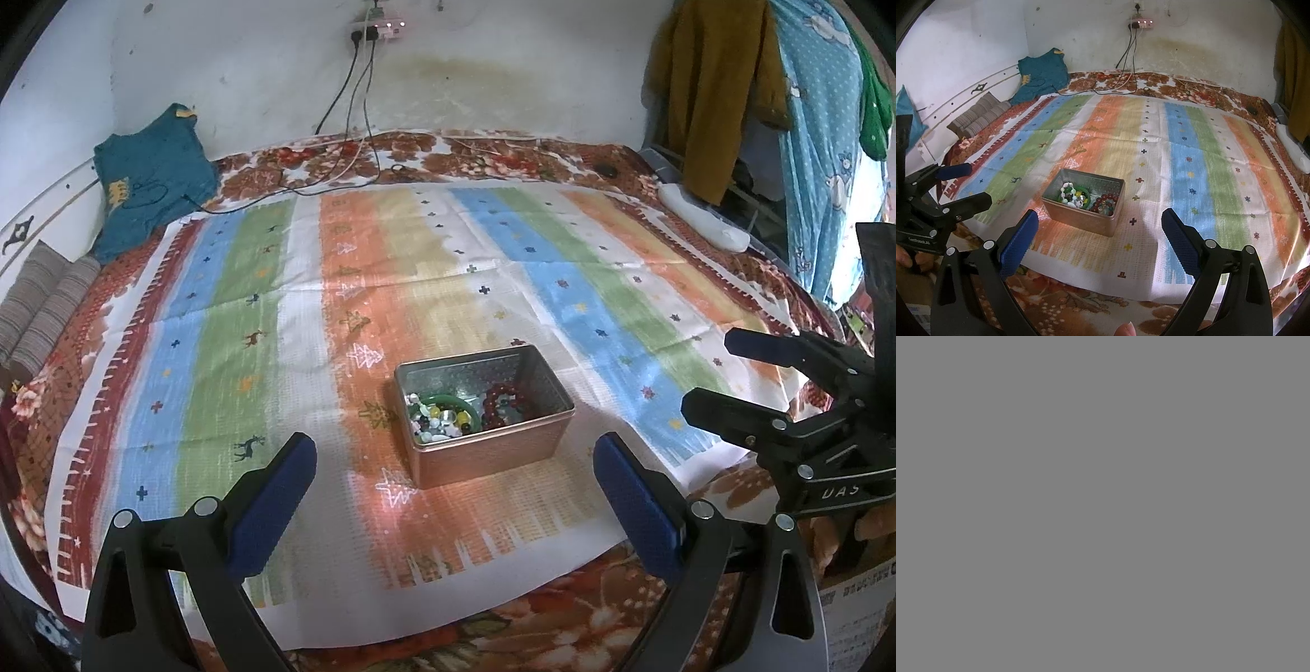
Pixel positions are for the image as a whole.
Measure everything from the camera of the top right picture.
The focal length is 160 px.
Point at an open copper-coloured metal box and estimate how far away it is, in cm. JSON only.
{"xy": [1082, 218], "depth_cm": 26.5}
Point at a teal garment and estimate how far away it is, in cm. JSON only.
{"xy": [1040, 74], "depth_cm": 94.3}
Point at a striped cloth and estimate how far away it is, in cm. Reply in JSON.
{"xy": [1206, 155], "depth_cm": 42.8}
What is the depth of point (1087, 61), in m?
1.028
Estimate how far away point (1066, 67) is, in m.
1.081
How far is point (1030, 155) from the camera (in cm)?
47.4
